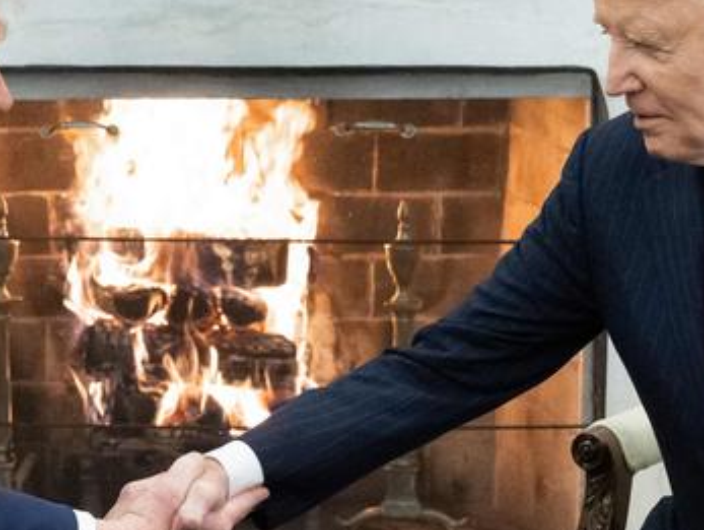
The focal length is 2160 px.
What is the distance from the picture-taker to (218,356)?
424cm

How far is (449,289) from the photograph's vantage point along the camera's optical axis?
13.7 ft

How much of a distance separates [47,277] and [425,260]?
2.40 ft

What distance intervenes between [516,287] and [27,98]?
1.81m

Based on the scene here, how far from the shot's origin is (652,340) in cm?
236

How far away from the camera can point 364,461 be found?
2536 millimetres

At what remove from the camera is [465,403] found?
2566mm

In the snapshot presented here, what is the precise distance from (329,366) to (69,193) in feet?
2.00

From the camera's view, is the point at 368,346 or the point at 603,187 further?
the point at 368,346

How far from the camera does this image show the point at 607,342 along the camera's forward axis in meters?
4.19

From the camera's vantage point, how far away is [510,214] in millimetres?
4181

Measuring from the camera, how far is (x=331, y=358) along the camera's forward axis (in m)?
4.26

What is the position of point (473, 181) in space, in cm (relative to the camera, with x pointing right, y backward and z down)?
(23, -418, -16)

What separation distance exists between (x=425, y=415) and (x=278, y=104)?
1705mm

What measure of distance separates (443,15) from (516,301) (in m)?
1.57

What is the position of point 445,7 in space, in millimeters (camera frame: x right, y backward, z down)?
(172, -4032, -476)

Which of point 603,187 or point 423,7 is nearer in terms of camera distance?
point 603,187

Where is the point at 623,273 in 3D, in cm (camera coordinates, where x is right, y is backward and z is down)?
(30, -240, 1)

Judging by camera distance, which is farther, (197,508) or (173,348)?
(173,348)

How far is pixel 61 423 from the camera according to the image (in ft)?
13.9

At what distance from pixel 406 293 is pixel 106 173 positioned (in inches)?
24.7
